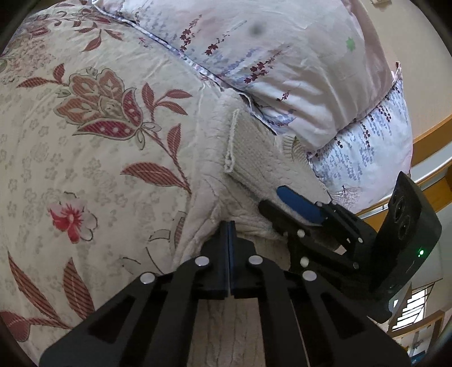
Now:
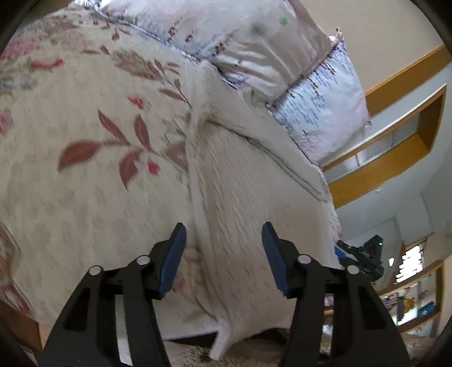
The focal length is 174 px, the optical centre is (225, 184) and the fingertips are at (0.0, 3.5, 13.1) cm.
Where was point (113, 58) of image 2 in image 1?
[63, 91]
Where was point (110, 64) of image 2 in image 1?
[50, 107]
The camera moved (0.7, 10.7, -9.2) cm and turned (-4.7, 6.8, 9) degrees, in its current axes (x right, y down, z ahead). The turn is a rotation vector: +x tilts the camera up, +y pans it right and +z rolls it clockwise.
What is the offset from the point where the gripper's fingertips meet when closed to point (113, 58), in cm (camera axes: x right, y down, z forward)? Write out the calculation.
Match in image 1: (63, 91)
Lens distortion: too large to triangulate
Depth ≈ 14.0 cm
Right of the camera ≈ -14.0 cm
Down from the camera ≈ -15.9 cm
Offset = (right, down, depth) - fingertips = (-14.0, -15.9, 14.0) - (0.0, 3.5, 13.1) = (-14.0, -19.4, 0.9) cm
Between the fingers? no
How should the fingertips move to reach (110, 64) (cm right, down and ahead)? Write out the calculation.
Match in image 1: (50, 107)
Lens distortion: too large to triangulate
Depth ≈ 13.4 cm
Right of the camera ≈ -13.5 cm
Down from the camera ≈ -14.3 cm
Offset = (right, down, depth) - fingertips = (-13.5, -14.3, 13.4) - (0.0, 3.5, 13.1) = (-13.5, -17.8, 0.3) cm
Between the fingers? no
